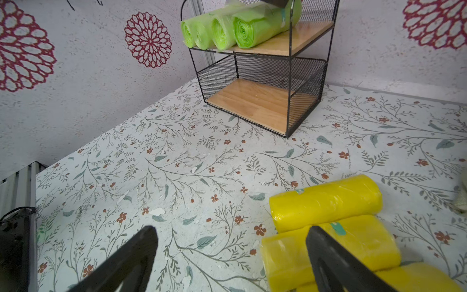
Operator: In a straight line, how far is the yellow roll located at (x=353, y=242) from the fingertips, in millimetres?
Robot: About 156 mm from the yellow roll located at (x=353, y=242).
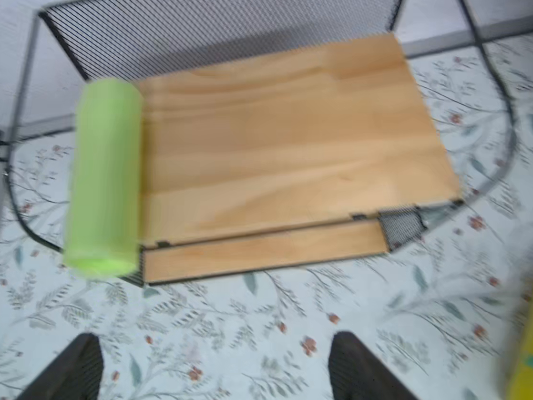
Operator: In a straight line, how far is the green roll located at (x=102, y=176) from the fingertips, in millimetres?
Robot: About 146 mm from the green roll located at (x=102, y=176).
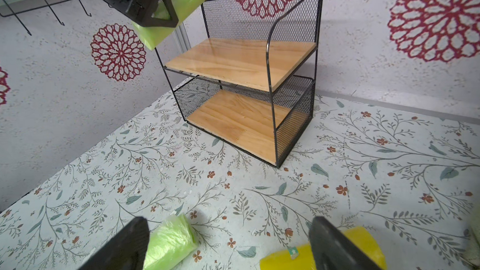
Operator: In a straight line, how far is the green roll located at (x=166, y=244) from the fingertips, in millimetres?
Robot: About 225 mm from the green roll located at (x=166, y=244).
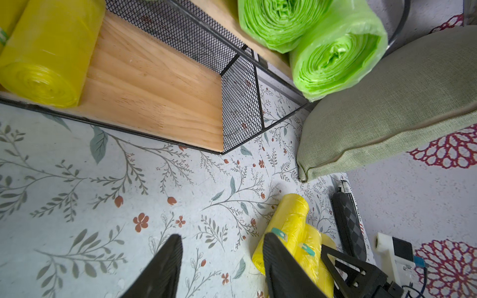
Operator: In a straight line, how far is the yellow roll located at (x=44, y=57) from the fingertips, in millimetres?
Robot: About 183 mm from the yellow roll located at (x=44, y=57).
